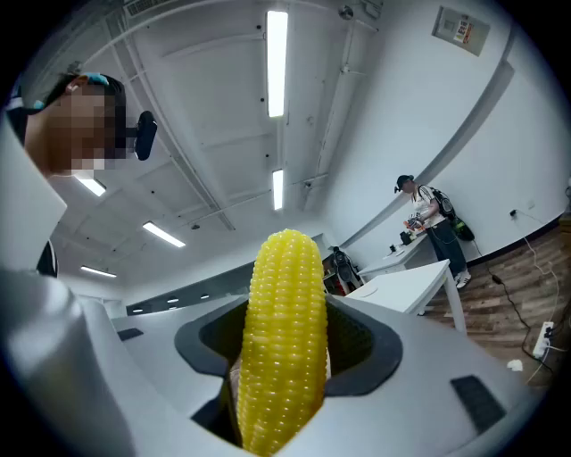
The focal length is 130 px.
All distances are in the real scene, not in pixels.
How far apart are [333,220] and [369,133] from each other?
2.56 meters

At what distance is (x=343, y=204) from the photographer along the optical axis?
127.61 inches

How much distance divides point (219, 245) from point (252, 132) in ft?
11.53

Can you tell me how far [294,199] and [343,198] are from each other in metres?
1.63

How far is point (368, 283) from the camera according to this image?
3.929 feet

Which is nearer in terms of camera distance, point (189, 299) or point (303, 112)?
point (303, 112)

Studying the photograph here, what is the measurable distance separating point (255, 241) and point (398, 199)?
3.90 meters

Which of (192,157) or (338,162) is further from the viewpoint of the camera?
(338,162)

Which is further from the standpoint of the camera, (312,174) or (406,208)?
(312,174)

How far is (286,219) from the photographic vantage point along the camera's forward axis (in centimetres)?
465.2

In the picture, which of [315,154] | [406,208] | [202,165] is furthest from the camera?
[315,154]

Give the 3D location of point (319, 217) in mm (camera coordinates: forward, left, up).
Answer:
(4685, -1183, 391)

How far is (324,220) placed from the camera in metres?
4.47

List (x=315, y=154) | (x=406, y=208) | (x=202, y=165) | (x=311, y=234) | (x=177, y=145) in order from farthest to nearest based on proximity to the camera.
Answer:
(x=311, y=234), (x=315, y=154), (x=202, y=165), (x=406, y=208), (x=177, y=145)

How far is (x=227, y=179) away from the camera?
8.852 ft

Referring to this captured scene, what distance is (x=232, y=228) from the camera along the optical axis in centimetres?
431.0

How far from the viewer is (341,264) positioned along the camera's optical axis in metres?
3.25

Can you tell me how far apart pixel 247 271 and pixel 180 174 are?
408.8 centimetres

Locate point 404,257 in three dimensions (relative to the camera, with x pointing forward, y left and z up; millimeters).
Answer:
(1287, -1407, -347)

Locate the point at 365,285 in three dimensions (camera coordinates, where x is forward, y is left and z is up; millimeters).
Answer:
(1209, -808, -582)

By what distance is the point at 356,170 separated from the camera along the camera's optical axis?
242.4cm

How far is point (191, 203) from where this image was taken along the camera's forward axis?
2894 mm

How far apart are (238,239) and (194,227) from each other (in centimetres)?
181.6
